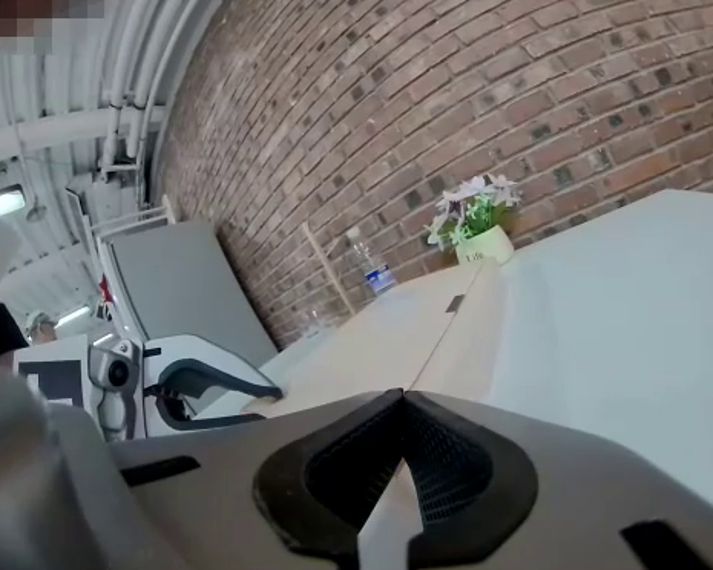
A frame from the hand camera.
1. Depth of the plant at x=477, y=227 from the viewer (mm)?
421 millimeters
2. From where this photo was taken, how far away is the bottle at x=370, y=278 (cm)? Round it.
56 centimeters
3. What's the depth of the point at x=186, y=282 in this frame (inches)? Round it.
39 inches
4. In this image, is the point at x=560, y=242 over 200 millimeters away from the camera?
yes
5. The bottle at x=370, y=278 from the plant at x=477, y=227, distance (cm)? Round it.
27 centimeters
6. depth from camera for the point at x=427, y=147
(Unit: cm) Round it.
51 centimeters
